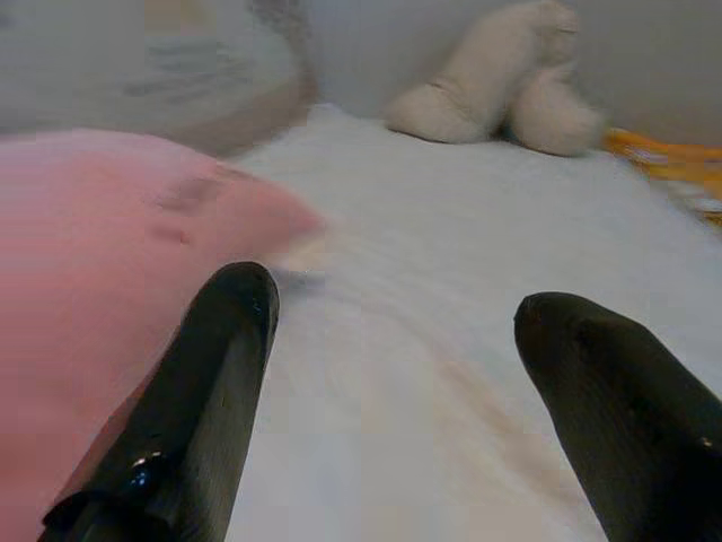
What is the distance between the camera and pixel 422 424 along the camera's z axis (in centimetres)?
29.7

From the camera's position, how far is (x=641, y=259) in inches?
23.11

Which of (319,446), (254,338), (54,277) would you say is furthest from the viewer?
(319,446)

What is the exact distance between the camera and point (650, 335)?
76 millimetres

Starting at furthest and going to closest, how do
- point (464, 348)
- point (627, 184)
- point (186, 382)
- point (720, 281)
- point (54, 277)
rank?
1. point (627, 184)
2. point (720, 281)
3. point (464, 348)
4. point (54, 277)
5. point (186, 382)

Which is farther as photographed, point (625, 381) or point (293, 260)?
point (293, 260)

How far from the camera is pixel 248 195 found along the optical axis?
0.33 m

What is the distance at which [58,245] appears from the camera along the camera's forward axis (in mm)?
217

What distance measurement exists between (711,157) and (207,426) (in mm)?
1325

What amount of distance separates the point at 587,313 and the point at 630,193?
2.871 feet

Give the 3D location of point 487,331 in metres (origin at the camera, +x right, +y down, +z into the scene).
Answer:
(0.111, 0.057, 0.401)

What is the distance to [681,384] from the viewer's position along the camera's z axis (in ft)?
0.21

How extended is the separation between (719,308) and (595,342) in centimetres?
55.1

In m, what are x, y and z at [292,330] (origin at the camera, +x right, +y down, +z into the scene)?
(-0.054, 0.050, 0.359)

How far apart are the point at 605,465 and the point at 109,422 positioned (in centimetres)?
7.4

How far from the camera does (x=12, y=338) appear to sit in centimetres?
18.2

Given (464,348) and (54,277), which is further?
(464,348)

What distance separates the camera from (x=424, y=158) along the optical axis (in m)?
0.84

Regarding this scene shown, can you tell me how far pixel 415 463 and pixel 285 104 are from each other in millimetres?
828

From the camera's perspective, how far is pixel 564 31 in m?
0.93

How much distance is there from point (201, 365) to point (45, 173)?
0.26 meters

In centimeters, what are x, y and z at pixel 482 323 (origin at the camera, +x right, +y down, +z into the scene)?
(10.9, 5.1, 41.1)

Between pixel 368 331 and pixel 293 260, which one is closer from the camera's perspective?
pixel 368 331
